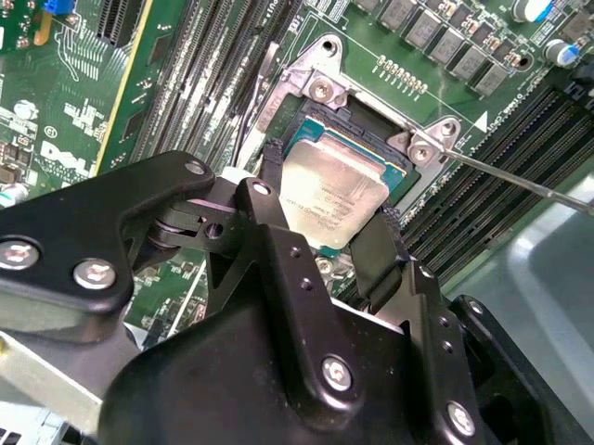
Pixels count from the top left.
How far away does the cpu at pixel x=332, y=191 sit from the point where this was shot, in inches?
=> The cpu at pixel x=332, y=191 sits 5.7in from the camera.
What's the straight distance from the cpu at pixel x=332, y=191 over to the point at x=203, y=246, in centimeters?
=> As the crow flies, the cpu at pixel x=332, y=191 to the point at x=203, y=246 is 5.9cm.
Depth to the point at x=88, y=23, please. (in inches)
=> The camera is separated from the point at x=88, y=23 by 5.1in.
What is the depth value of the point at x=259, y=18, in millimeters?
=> The point at x=259, y=18 has a depth from the camera of 125mm.
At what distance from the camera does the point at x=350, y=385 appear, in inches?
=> Looking through the camera, the point at x=350, y=385 is about 2.4in away.
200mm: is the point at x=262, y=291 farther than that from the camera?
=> No.
